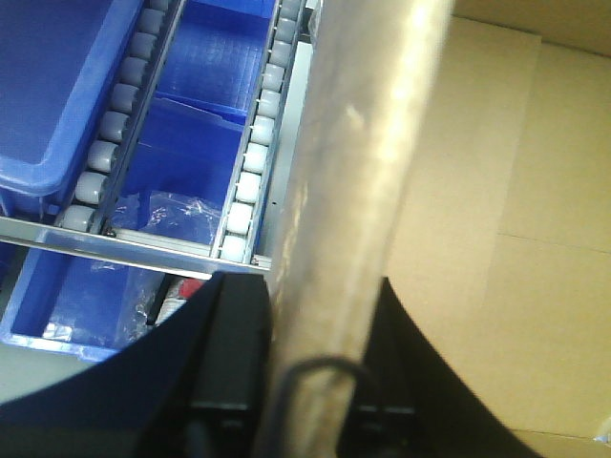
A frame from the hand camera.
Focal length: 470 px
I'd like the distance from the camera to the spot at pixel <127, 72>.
53.5 cm.
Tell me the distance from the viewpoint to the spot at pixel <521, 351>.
33.2 cm.
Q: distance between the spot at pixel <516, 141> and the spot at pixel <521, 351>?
14.6 cm.
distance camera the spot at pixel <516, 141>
33.0 cm.
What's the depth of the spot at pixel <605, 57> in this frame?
31.5 cm.
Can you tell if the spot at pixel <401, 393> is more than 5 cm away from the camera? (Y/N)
Y.
